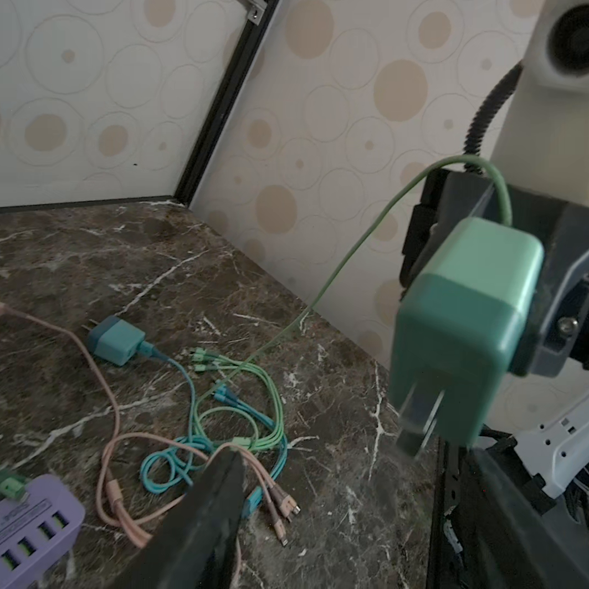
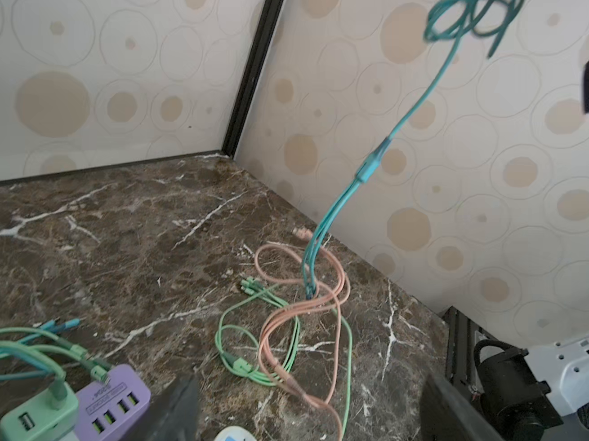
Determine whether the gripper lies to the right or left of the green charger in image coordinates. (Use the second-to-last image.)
Left.
